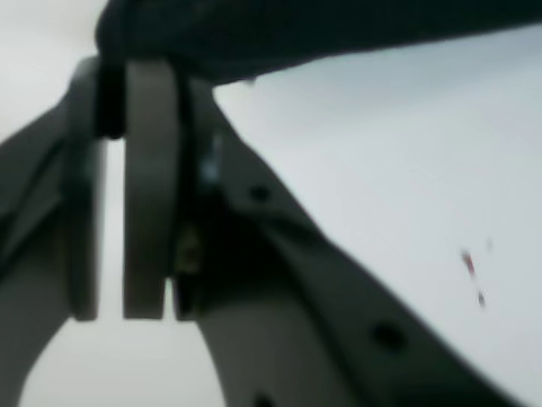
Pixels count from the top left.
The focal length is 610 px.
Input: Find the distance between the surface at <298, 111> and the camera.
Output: 0.295 m
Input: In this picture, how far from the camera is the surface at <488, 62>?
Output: 0.283 m
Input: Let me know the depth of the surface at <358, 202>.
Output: 0.294 m
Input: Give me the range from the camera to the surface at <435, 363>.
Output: 0.066 m
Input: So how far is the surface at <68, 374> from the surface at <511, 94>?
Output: 0.250 m
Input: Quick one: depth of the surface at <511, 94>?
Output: 0.282 m
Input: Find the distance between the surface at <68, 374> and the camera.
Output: 0.320 m
